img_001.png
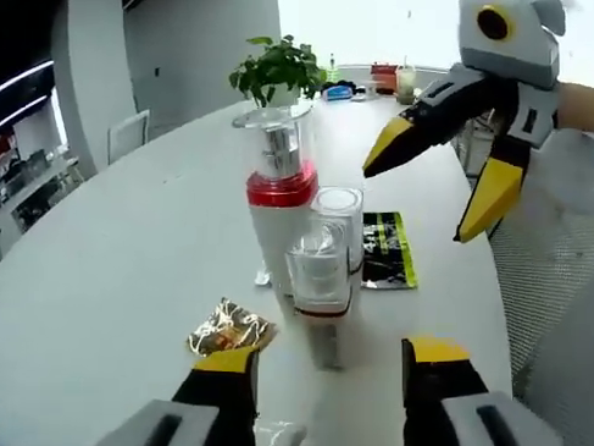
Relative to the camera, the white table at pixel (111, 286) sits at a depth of 27.4 cm.
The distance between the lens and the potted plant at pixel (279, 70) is 82.9 cm.
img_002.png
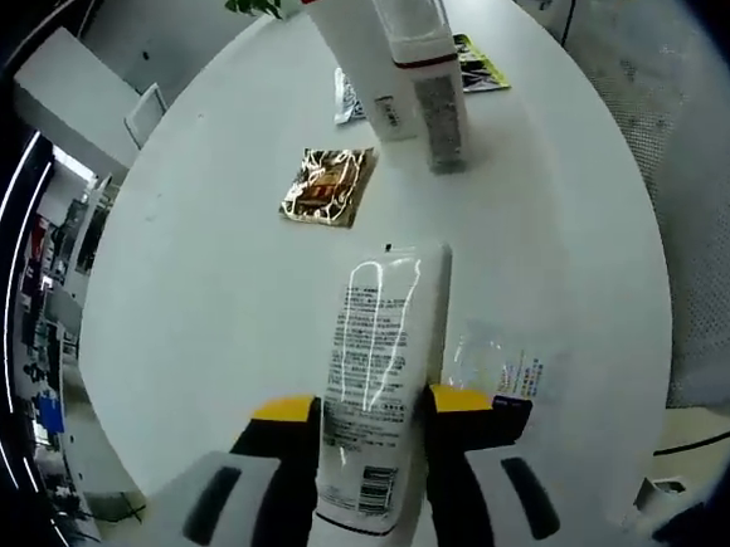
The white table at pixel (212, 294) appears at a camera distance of 20.1 cm.
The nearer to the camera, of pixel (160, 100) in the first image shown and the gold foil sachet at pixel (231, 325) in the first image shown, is the gold foil sachet at pixel (231, 325) in the first image shown.
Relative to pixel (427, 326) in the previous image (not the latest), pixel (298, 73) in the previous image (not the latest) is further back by 66.7 cm.
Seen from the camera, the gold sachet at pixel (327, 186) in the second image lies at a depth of 18.6 cm.
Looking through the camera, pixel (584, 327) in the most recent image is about 10.0 cm away.
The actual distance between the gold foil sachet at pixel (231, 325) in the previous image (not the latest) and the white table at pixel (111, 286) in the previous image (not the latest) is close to 20.0 cm.
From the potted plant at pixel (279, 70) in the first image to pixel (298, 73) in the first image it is 7.2 cm.
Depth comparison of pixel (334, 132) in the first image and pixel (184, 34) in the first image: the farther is pixel (184, 34) in the first image.
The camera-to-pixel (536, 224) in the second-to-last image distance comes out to 112.0 cm.
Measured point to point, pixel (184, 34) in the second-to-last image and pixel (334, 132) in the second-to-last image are 283.9 cm apart.
